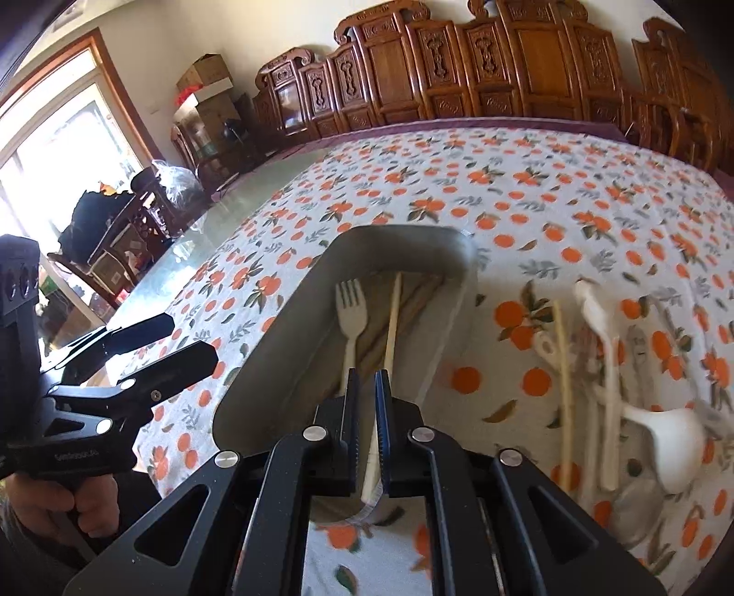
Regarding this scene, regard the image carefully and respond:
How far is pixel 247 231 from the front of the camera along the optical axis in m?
0.48

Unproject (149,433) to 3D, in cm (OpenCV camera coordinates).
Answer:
(-25.5, 14.6, 23.7)

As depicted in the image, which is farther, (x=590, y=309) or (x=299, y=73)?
(x=299, y=73)

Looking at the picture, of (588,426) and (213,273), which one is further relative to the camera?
(213,273)

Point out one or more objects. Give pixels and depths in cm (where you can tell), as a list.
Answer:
- window (55, 151)
- metal tray (285, 321): 20.5 cm
- white ladle (670, 435)
- light chopstick (392, 321): 22.7 cm
- pale fork (350, 316): 23.7 cm

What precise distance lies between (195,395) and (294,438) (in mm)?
245

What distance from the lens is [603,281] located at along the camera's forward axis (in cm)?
18.0

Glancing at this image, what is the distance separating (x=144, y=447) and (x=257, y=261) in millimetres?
299

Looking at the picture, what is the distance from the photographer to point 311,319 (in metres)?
0.23

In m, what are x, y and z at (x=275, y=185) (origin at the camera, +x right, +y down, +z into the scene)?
(-0.226, -0.310, 0.633)

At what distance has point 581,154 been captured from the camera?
1.049ft

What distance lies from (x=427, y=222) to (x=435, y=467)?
0.29m

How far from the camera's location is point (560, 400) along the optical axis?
143 millimetres

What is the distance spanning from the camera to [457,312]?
15.1 cm

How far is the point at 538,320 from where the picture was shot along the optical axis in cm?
18.5

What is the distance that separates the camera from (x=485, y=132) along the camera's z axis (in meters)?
0.47

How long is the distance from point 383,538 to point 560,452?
117 mm

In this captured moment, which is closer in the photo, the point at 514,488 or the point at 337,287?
the point at 514,488
